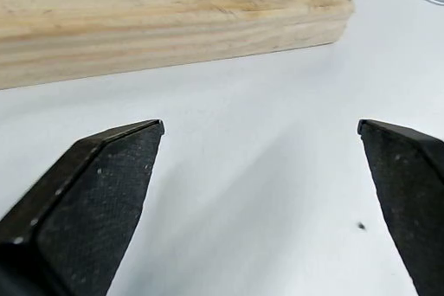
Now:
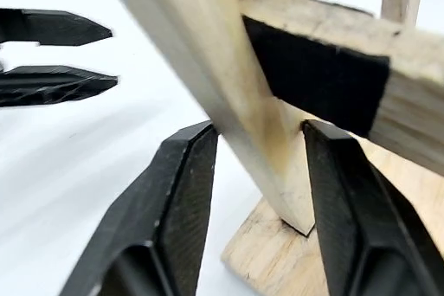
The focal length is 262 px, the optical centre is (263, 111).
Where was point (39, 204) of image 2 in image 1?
out of view
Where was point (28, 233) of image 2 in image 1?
out of view
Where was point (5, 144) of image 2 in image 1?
out of view
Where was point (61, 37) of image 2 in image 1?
out of view
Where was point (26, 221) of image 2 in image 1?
out of view
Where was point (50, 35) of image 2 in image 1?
out of view
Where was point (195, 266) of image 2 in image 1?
on the gripper
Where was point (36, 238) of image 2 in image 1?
out of view
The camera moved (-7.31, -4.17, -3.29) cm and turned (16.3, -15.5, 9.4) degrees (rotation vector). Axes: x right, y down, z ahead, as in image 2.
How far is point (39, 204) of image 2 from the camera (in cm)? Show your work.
Match in image 1: out of view, so can't triangulate
Estimated depth ≈ 19.0 cm
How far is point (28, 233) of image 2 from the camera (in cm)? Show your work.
Match in image 1: out of view, so can't triangulate
Estimated depth ≈ 17.6 cm
